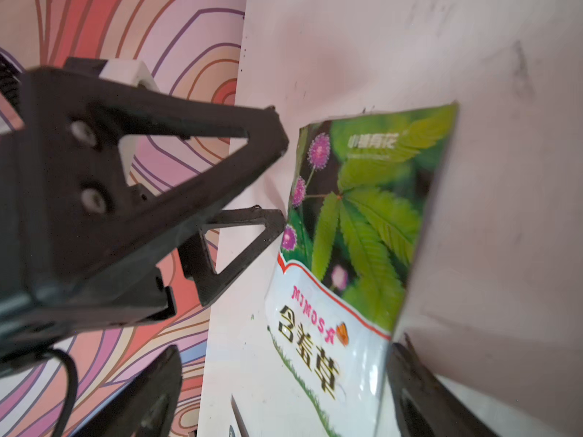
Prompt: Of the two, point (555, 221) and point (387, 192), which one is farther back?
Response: Point (387, 192) is the more distant one.

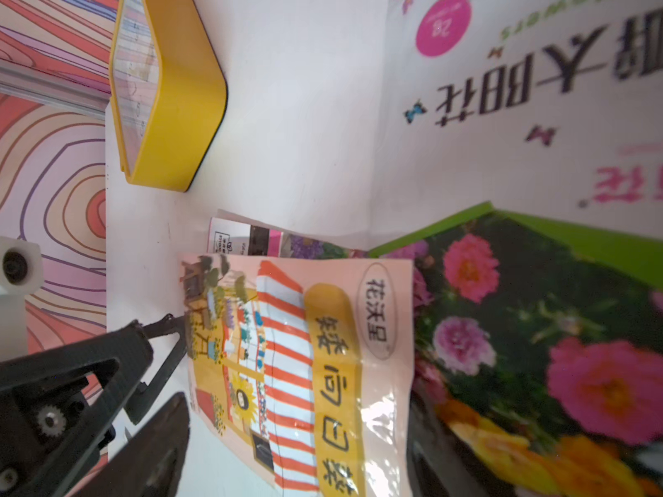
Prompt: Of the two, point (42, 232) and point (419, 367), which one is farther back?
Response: Point (42, 232) is the more distant one.

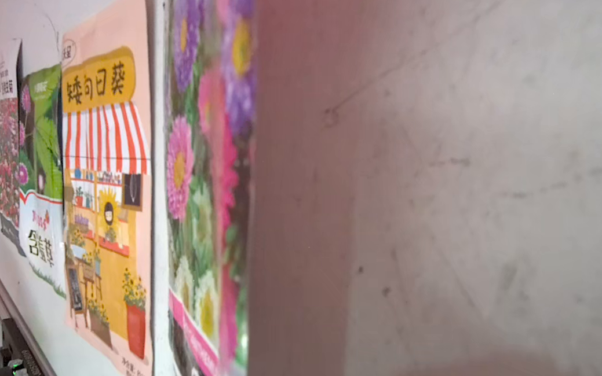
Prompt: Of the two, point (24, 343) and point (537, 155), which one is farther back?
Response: Point (24, 343) is the more distant one.

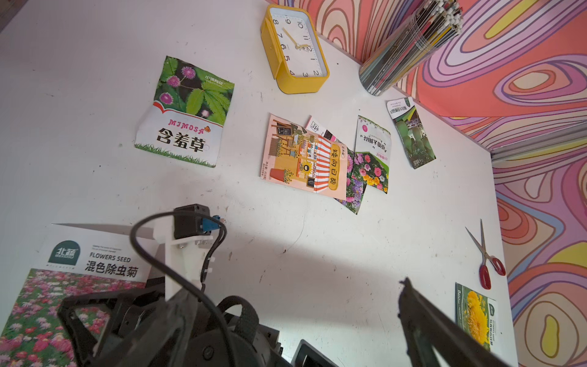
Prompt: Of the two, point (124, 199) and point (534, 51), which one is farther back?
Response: Point (534, 51) is the more distant one.

